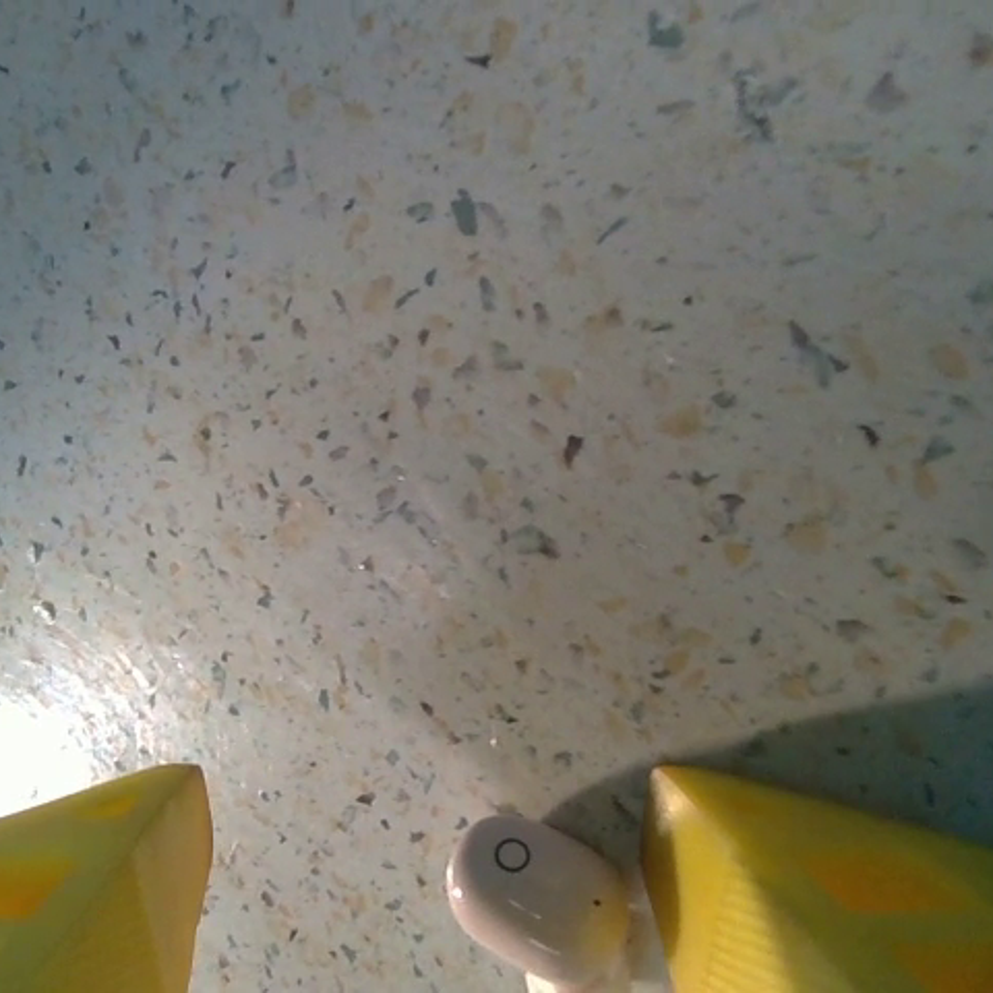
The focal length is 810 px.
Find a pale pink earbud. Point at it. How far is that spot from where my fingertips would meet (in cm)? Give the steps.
Where the fingertips would meet: at (426, 805), depth: about 9.3 cm
Pale pink earbud: at (547, 900), depth: about 9.0 cm
Ahead = object depth - fingertip depth = 9.0 - 9.3 = -0.3 cm
Right of the fingertips: about 1.3 cm
Down from the fingertips: about 1.0 cm
Total distance = sqrt(ahead^2 + right^2 + down^2) = sqrt((-0.3)^2 + 1.3^2 + 1.0^2) = 1.7 cm
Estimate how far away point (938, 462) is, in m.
0.073
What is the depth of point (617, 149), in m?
0.082
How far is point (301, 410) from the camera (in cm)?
11.0
